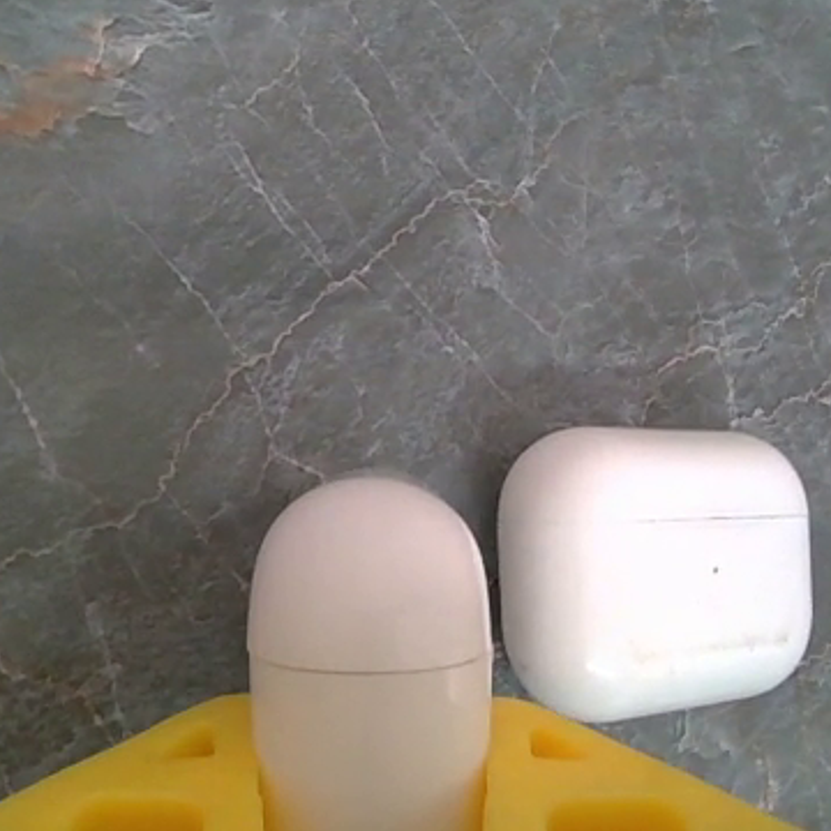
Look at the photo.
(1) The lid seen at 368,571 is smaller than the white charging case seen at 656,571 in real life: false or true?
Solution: true
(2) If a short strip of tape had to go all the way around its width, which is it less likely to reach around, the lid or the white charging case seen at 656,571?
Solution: the white charging case
